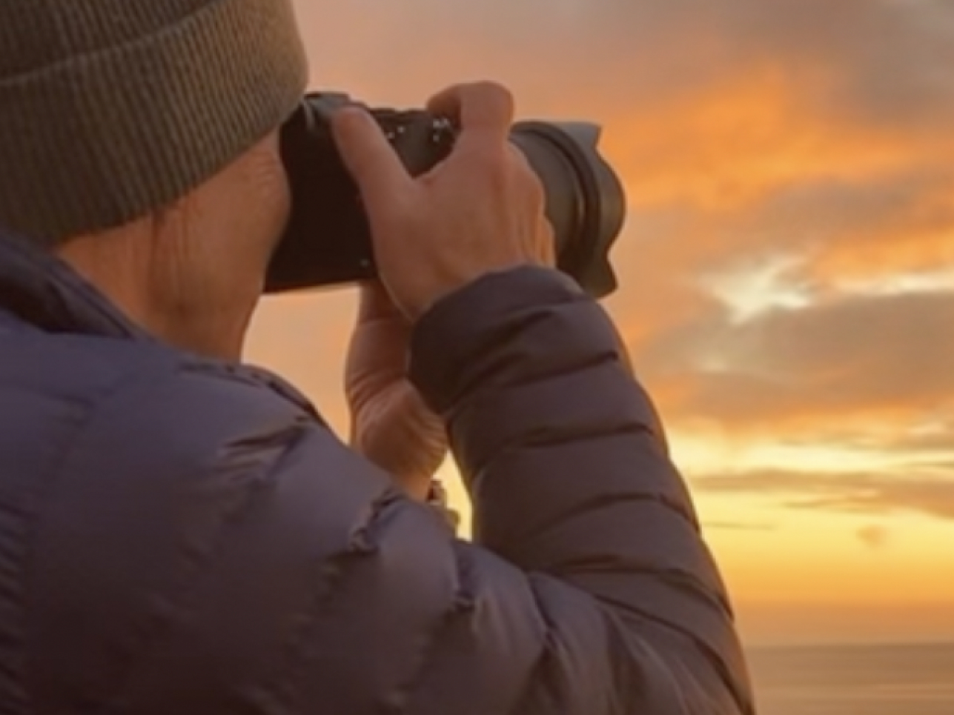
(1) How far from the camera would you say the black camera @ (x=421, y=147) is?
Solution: ~204.8 centimeters
